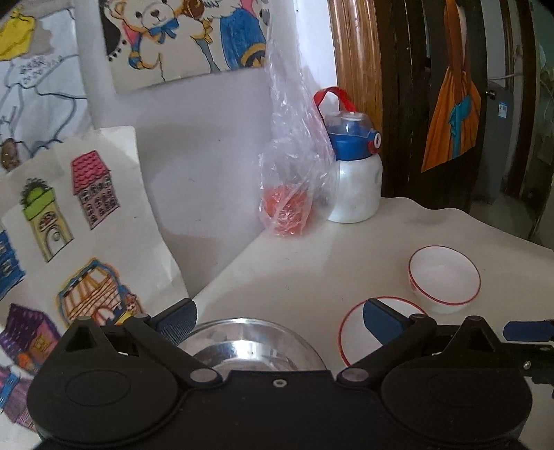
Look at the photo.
Give a pixel on the white table, and its distance along the optical axis in millimetres.
(297, 277), 311 mm
Distance between pixel (212, 62) and pixel (159, 144) please
I need it in millimetres.
117
Locate a shiny steel bowl with one point.
(249, 350)
In three-dimensional space, how far apart are pixel (250, 282) and pixel (395, 100)? I need it in millimetres.
473
